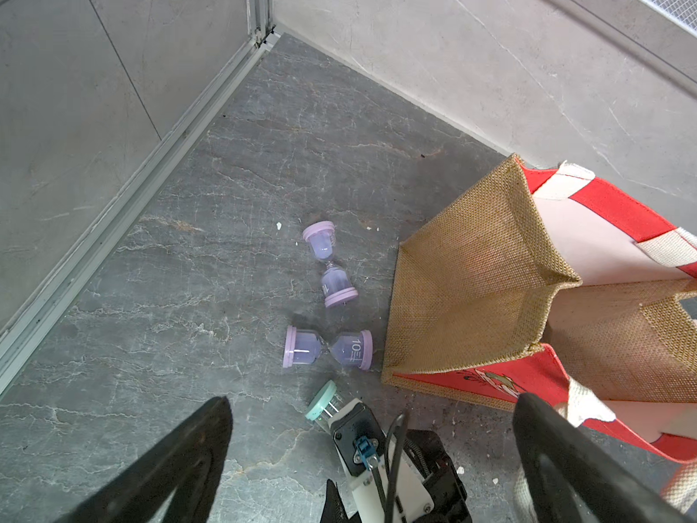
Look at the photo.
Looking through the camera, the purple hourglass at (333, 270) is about 385 mm away.
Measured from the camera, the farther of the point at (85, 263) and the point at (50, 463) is the point at (85, 263).
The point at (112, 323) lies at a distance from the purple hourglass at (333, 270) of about 247 mm.
